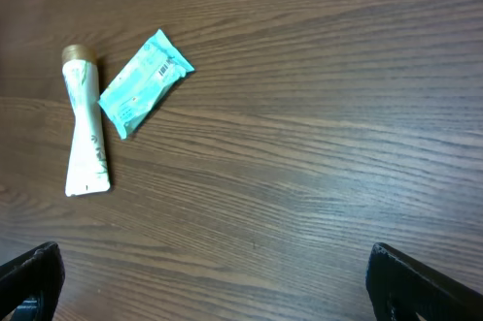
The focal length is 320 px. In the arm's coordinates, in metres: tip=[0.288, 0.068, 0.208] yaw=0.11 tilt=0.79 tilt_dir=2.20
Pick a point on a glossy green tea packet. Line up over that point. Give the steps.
Glossy green tea packet: pixel (158, 65)
Spot straight below the gripper: (324, 234)
Gap right in the picture ≈ -0.184 m
Gap up in the picture ≈ 0.204 m
Picture right, in the arm's axes = (cos(yaw), sin(yaw)) = (cos(0.11), sin(0.11)) = (0.994, 0.110)
Picture up, in the arm's axes = (-sin(yaw), cos(yaw)) = (-0.110, 0.994)
Move = gap right · picture right + gap up · picture up = -0.184 · (0.994, 0.110) + 0.204 · (-0.110, 0.994) = (-0.205, 0.183) m
Target = tip + move = (0.288, 0.068) + (-0.205, 0.183) = (0.083, 0.251) m
Distance to move = √((-0.205)² + 0.183²) = 0.275 m
Already lined up (within 0.02 m)? 0.275 ≥ 0.02, so no
